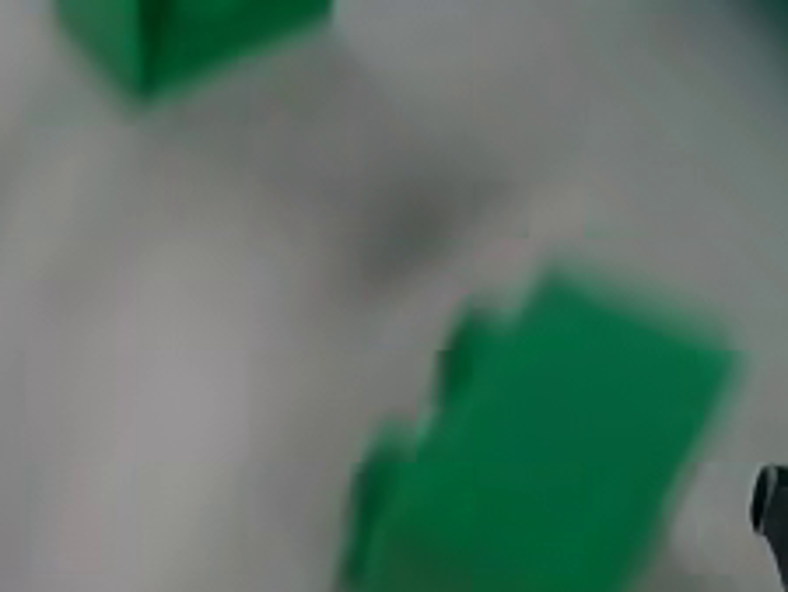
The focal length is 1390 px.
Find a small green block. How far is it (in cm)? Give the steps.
Location: (502, 537)
Edges: (409, 432), (639, 566)
Apparent size = √((639 - 409)² + (566 - 432)²) = 266 px
Actual size ≈ 2.3 cm
Distance = focal length · actual size / apparent size = 1390 · 2.3 / 266 = 12.0 cm
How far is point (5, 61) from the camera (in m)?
0.194
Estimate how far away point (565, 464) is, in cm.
12.3
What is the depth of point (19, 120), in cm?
18.9
